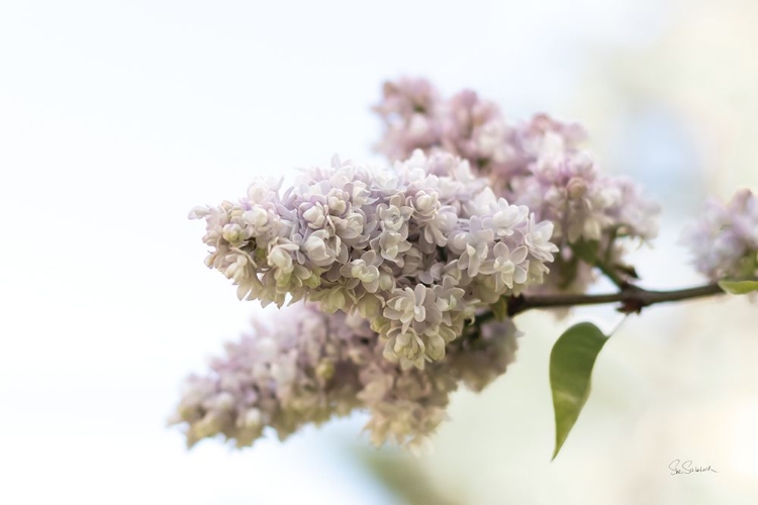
is the spot at column 219, row 229 behind the green leaf at column 572, row 375 depth-wise
A: Yes B: No
B
is the spot at column 718, row 232 behind the spot at column 280, row 272 depth-wise
A: No B: Yes
B
For this image, determine the depth of the spot at column 484, row 350.
A: 25cm B: 51cm C: 13cm
B
